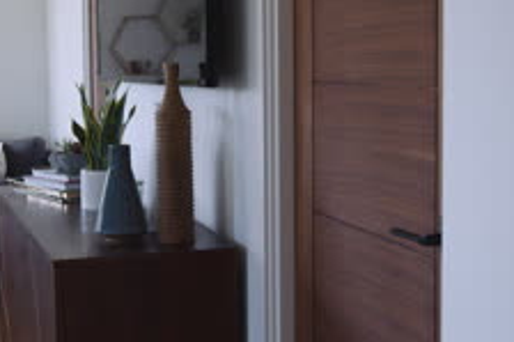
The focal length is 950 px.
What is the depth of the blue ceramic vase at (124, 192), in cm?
245.7
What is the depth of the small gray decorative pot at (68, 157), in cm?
327.9
